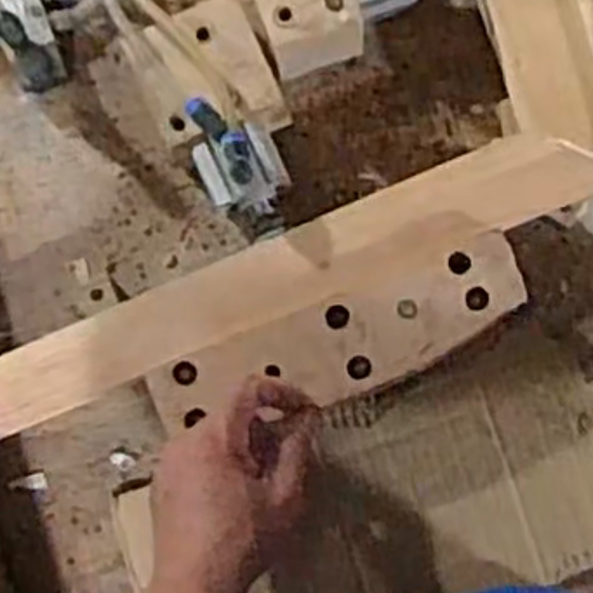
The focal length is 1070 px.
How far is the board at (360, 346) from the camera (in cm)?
69.5
